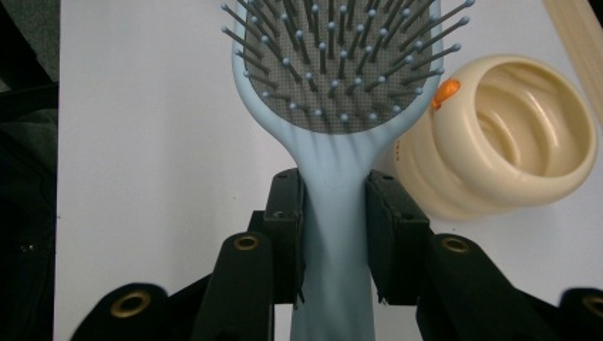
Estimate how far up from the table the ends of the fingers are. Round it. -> 14 cm.
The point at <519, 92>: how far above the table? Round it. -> 7 cm.
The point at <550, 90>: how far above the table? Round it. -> 9 cm.
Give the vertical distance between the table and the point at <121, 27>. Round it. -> 0 cm.
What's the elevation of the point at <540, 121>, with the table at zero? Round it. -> 7 cm.
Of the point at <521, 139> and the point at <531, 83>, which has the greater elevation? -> The point at <531, 83>.
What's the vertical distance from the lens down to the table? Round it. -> 25 cm.
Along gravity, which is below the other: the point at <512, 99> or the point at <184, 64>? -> The point at <184, 64>.
